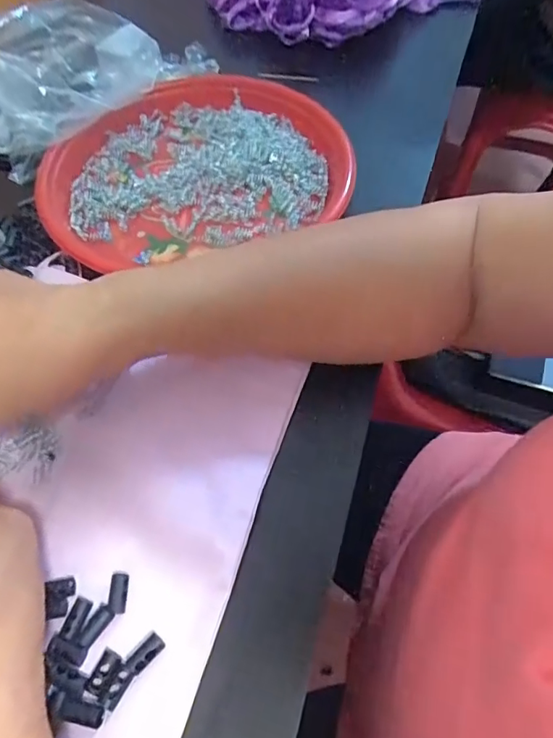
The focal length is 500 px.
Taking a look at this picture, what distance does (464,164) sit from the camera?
1217 mm

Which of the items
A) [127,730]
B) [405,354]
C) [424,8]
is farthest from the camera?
[424,8]

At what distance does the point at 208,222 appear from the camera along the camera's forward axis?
377 mm

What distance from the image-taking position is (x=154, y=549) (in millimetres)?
266

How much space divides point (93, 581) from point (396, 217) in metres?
0.265

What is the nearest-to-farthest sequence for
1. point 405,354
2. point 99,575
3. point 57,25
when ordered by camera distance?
1. point 99,575
2. point 405,354
3. point 57,25

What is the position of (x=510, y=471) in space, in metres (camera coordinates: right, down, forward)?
(0.123, 0.054, 0.272)

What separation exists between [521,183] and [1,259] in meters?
1.485

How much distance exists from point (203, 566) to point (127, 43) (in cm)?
42.6

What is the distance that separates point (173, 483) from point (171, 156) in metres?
0.281

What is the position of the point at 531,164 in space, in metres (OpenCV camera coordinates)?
(0.704, -0.566, 1.405)

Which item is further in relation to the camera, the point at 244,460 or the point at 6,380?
the point at 244,460

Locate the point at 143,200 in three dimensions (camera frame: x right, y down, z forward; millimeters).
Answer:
(-104, -131, 386)

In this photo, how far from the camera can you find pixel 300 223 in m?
0.376

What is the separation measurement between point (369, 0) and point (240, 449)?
43.8cm

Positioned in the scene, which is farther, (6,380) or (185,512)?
(185,512)

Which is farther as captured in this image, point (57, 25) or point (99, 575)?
point (57, 25)

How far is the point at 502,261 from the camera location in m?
0.279

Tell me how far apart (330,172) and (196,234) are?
0.391 ft

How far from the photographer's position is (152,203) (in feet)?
1.268

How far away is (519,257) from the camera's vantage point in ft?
0.905

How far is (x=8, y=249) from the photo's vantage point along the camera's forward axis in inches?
14.33

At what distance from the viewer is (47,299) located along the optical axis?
0.249 metres
